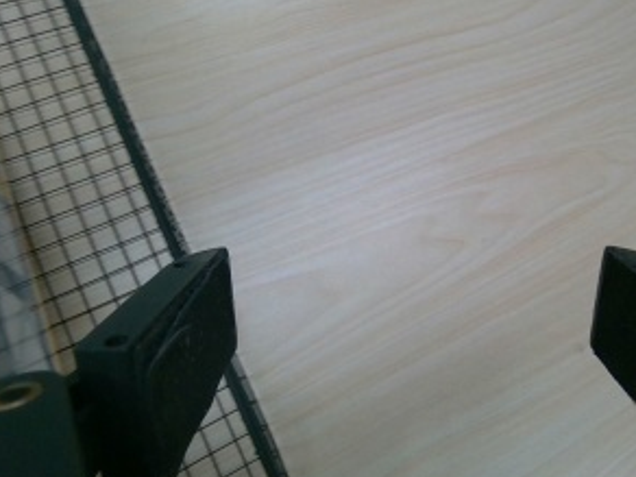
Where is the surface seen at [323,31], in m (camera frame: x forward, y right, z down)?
(0.300, 0.004, -0.131)

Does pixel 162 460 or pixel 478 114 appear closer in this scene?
pixel 162 460

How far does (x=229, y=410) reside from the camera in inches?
9.48

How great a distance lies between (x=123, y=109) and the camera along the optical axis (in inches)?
10.82

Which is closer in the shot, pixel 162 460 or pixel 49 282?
pixel 162 460

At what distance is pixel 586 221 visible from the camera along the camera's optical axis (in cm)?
28.9

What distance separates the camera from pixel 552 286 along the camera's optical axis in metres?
0.275

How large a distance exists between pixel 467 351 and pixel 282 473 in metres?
0.117

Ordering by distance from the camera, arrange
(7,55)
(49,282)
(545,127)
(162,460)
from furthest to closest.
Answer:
(545,127)
(7,55)
(49,282)
(162,460)

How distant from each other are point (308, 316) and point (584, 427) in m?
0.172

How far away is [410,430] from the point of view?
247 mm

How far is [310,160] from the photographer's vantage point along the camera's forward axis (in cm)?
27.9

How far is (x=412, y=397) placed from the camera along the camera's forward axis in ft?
0.823

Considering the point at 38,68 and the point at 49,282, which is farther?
the point at 38,68

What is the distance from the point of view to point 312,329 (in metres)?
0.255

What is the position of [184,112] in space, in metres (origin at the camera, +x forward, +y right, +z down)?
(0.278, -0.075, -0.072)

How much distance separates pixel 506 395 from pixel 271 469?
0.133 metres

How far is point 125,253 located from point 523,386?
0.753ft

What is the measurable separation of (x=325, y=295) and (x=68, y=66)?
0.191m

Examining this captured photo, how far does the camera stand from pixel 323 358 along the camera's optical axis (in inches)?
9.91

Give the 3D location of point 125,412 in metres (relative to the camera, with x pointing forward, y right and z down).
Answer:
(0.069, -0.027, 0.024)

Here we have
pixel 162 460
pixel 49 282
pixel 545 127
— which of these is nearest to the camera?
pixel 162 460

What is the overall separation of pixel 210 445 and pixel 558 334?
0.667 ft
